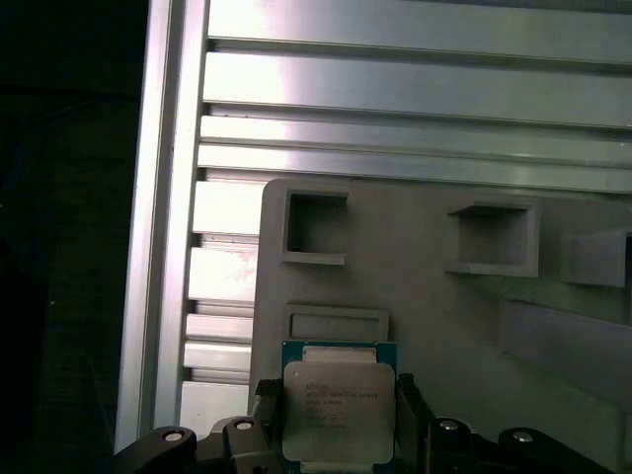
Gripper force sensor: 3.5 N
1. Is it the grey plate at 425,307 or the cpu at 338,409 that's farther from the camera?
grey plate
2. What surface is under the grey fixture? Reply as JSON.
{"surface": "slatted metal table"}
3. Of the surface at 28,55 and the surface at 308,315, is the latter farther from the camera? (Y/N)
N.
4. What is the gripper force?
The gripper force reads 3.5 N.
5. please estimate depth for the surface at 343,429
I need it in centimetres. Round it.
15
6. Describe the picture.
A black gripper holds a computer processor over a grey fixture with raised holders, which sits on a shiny slatted metal surface beside a dark area.
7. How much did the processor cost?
Can't tell from the photo.
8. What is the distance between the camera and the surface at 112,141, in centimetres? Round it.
108
